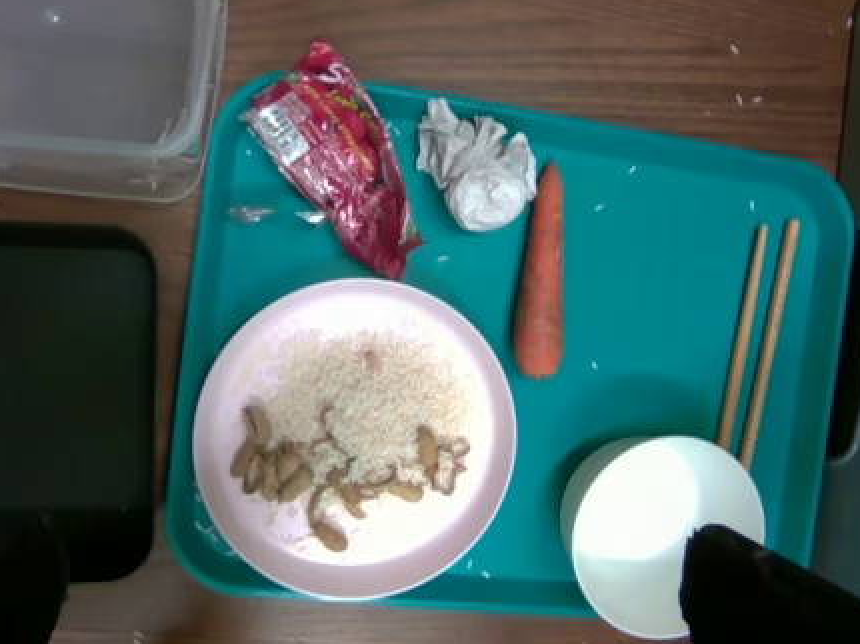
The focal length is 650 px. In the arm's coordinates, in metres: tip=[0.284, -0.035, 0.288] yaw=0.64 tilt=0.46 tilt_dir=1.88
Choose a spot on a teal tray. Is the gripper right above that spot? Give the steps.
Teal tray: pixel (665, 217)
Going straight down, the gripper lands at: (295, 367)
Error right in the image: about 0.235 m
Error up in the image: about 0.096 m
Image right, in the arm's axes = (cos(yaw), sin(yaw)) = (cos(0.64), sin(0.64)) = (0.802, 0.597)
Image up, in the arm's axes = (-sin(yaw), cos(yaw)) = (-0.597, 0.802)
Move = error right * image right + error up * image up = 0.235 * (0.802, 0.597) + 0.096 * (-0.597, 0.802) = (0.131, 0.217) m
New position = tip + move = (0.284, -0.035) + (0.131, 0.217) = (0.415, 0.182) m
Length of the move = sqrt(0.131^2 + 0.217^2) = 0.253 m
Lined up (within 0.02 m)? 0.253 >= 0.02, so no
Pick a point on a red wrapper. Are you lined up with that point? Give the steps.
Red wrapper: pixel (315, 119)
Going straight down, the gripper lands at: (295, 367)
Error right in the image: about 0.009 m
Error up in the image: about 0.141 m
Image right, in the arm's axes = (cos(yaw), sin(yaw)) = (cos(0.64), sin(0.64)) = (0.802, 0.597)
Image up, in the arm's axes = (-sin(yaw), cos(yaw)) = (-0.597, 0.802)
Move = error right * image right + error up * image up = 0.009 * (0.802, 0.597) + 0.141 * (-0.597, 0.802) = (-0.077, 0.118) m
New position = tip + move = (0.284, -0.035) + (-0.077, 0.118) = (0.207, 0.083) m
Length of the move = sqrt((-0.077)^2 + 0.118^2) = 0.141 m
Lined up (within 0.02 m)? 0.141 >= 0.02, so no
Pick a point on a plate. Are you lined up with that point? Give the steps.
Plate: pixel (411, 539)
Going straight down, the gripper lands at: (295, 367)
Error right in the image: about 0.069 m
Error up in the image: about -0.104 m
Image right, in the arm's axes = (cos(yaw), sin(yaw)) = (cos(0.64), sin(0.64)) = (0.802, 0.597)
Image up, in the arm's axes = (-sin(yaw), cos(yaw)) = (-0.597, 0.802)
Move = error right * image right + error up * image up = 0.069 * (0.802, 0.597) + (-0.104) * (-0.597, 0.802) = (0.117, -0.042) m
New position = tip + move = (0.284, -0.035) + (0.117, -0.042) = (0.401, -0.077) m
Length of the move = sqrt(0.117^2 + (-0.042)^2) = 0.124 m
Lined up (within 0.02 m)? 0.124 >= 0.02, so no
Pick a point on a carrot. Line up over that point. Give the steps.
Carrot: pixel (541, 305)
Going straight down, the gripper lands at: (295, 367)
Error right in the image: about 0.142 m
Error up in the image: about 0.038 m
Image right, in the arm's axes = (cos(yaw), sin(yaw)) = (cos(0.64), sin(0.64)) = (0.802, 0.597)
Image up, in the arm's axes = (-sin(yaw), cos(yaw)) = (-0.597, 0.802)
Move = error right * image right + error up * image up = 0.142 * (0.802, 0.597) + 0.038 * (-0.597, 0.802) = (0.091, 0.115) m
New position = tip + move = (0.284, -0.035) + (0.091, 0.115) = (0.375, 0.080) m
Length of the move = sqrt(0.091^2 + 0.115^2) = 0.147 m
Already lined up (within 0.02 m)? 0.147 >= 0.02, so no
